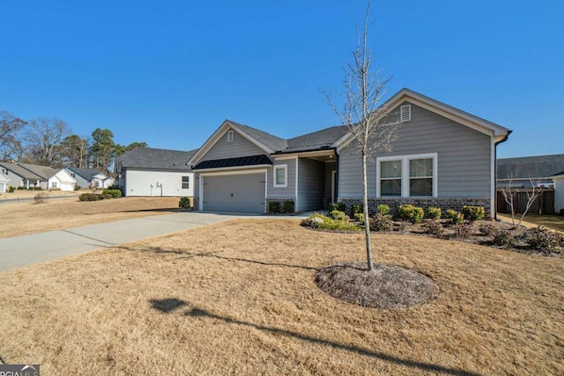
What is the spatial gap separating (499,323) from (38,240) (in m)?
11.4

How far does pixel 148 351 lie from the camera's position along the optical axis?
9.88ft

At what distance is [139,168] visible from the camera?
92.7 ft

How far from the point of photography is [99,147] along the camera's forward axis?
69839mm

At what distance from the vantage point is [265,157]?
48.3 feet

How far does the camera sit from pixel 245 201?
15829 mm

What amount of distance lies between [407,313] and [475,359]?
3.02 feet

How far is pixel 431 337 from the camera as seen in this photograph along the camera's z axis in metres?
3.09

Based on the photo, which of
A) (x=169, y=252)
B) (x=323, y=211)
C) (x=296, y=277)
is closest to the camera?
(x=296, y=277)

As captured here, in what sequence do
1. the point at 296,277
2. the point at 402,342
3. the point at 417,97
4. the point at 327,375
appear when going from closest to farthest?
the point at 327,375 → the point at 402,342 → the point at 296,277 → the point at 417,97

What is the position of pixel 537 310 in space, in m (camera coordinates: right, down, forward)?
(3.37, 1.62, 3.63)

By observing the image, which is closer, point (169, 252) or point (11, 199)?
point (169, 252)

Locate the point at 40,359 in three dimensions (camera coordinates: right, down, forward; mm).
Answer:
(-2602, 1845, 2937)

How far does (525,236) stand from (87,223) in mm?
15300

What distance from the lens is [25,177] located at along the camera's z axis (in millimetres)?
50391

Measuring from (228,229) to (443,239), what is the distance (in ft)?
21.1

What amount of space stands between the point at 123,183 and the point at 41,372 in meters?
30.8

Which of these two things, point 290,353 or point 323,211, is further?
point 323,211

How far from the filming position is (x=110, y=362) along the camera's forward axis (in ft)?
9.37

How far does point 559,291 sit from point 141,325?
5999mm

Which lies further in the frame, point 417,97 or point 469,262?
point 417,97

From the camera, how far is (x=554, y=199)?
18.2 meters

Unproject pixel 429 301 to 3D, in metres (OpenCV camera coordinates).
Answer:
(2.10, 1.61, 3.90)
